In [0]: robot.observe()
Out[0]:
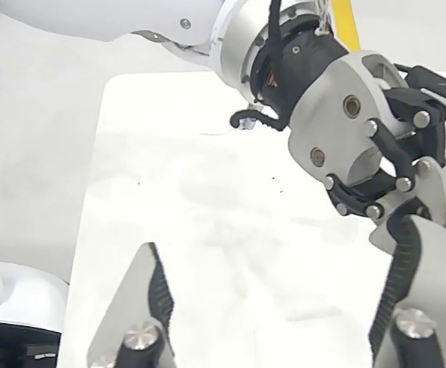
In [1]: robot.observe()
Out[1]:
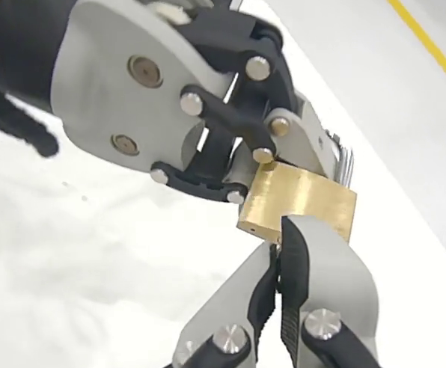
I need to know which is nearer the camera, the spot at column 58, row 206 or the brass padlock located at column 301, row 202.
the brass padlock located at column 301, row 202
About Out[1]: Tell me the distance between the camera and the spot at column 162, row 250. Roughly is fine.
347 mm
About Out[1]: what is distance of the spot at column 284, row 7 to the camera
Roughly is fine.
1807 mm
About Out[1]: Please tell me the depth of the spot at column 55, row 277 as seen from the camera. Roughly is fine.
320 mm
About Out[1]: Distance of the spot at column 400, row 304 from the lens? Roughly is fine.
355 mm
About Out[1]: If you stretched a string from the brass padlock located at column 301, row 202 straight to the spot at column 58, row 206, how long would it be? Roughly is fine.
283 mm
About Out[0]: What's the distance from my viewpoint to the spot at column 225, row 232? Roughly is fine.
445 mm
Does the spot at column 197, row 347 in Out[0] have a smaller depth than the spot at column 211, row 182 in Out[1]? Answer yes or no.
no
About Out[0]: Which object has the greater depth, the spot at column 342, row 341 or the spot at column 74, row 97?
the spot at column 74, row 97
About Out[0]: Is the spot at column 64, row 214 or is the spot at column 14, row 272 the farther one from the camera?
the spot at column 64, row 214
